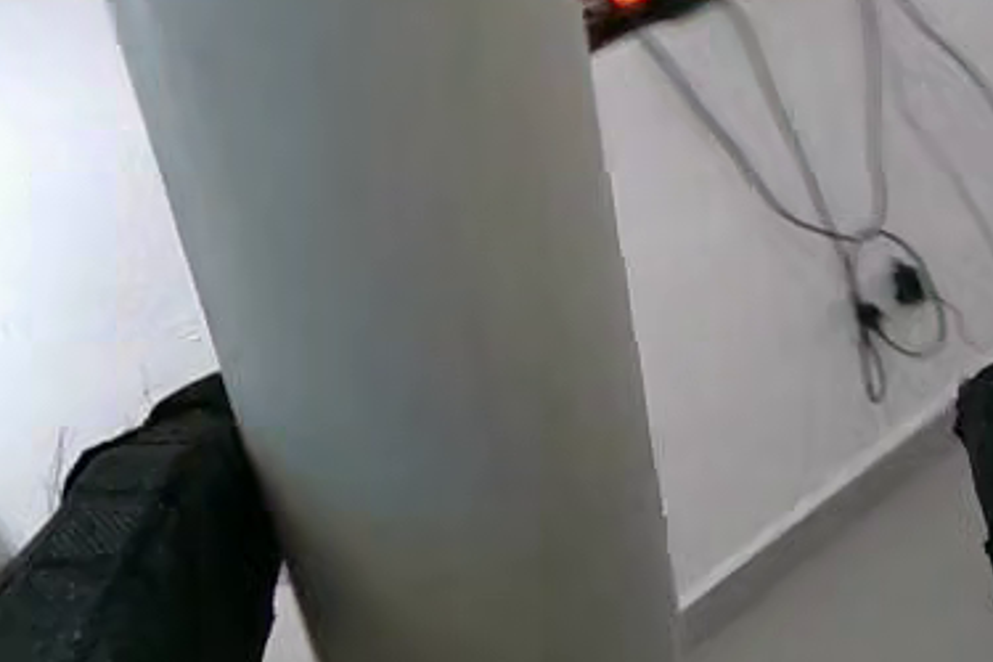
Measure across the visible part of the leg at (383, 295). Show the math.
Actual span ≈ 3.2 cm
Edges: (209, 323), (620, 259)
Apparent span = √((620 − 209)² + (323 − 259)²) = 416 px
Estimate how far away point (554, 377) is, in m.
0.081
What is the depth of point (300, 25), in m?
0.067
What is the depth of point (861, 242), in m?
1.451
